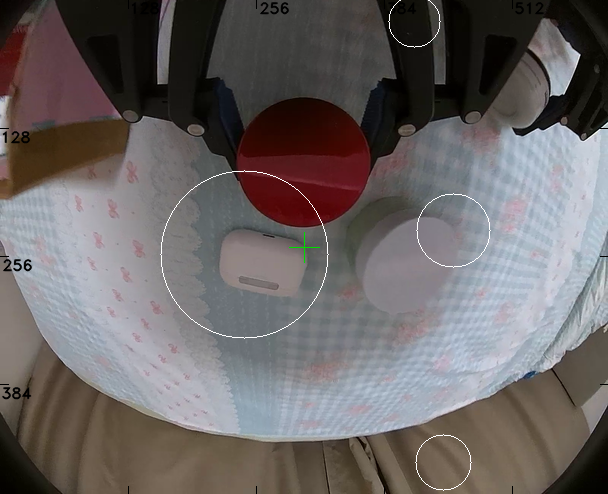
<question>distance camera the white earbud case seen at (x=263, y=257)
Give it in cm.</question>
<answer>14.4 cm</answer>
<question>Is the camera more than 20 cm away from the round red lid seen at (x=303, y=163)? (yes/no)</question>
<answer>no</answer>
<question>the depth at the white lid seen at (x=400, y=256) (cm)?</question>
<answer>12.2 cm</answer>
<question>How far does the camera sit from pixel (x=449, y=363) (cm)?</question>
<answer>24.7 cm</answer>
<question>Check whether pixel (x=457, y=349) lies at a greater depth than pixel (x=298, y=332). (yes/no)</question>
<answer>yes</answer>
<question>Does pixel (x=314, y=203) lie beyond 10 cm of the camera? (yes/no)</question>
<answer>no</answer>
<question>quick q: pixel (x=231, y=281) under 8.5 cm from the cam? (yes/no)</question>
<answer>no</answer>
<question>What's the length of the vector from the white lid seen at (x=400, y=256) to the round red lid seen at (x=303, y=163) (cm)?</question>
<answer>7.9 cm</answer>
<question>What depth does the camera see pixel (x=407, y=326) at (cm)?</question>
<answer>19.8 cm</answer>
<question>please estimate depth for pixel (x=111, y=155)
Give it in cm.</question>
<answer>10.8 cm</answer>
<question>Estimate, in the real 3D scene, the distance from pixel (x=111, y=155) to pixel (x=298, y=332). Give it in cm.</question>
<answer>20.1 cm</answer>
